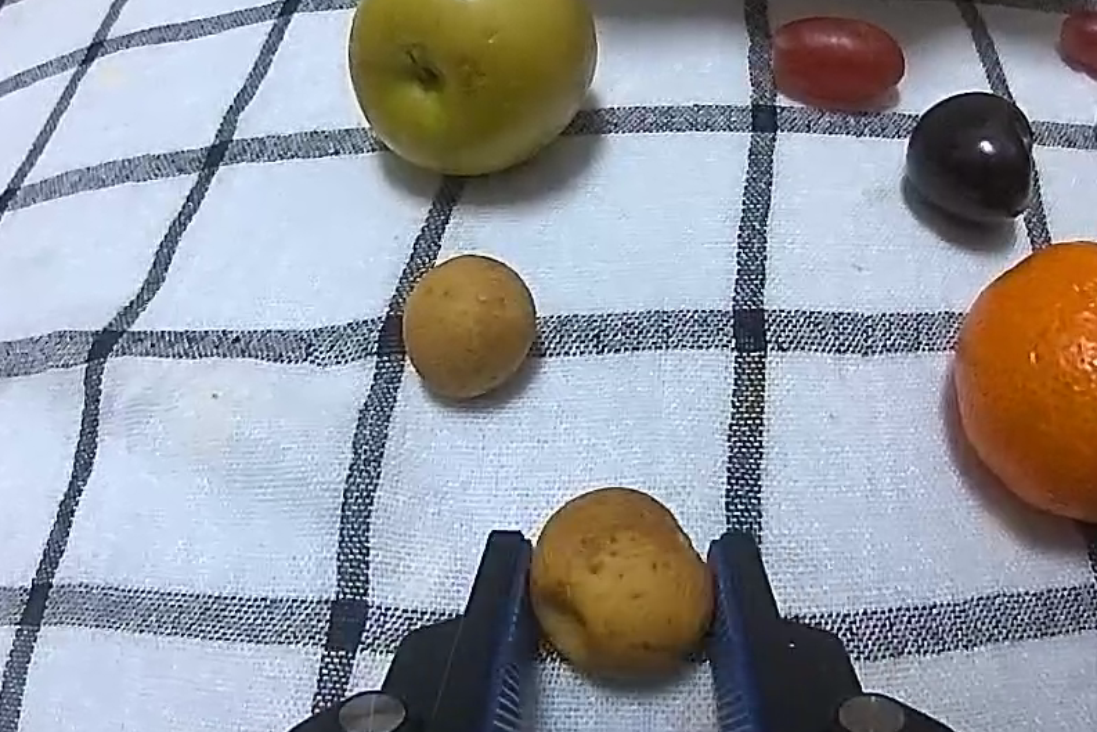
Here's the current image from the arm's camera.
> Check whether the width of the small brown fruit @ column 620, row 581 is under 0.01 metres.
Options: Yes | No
No
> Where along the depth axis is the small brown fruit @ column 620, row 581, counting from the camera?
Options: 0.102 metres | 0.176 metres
0.102 metres
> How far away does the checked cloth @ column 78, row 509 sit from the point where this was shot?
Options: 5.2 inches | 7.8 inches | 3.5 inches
5.2 inches
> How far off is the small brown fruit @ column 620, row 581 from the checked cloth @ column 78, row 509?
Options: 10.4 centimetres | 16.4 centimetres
10.4 centimetres
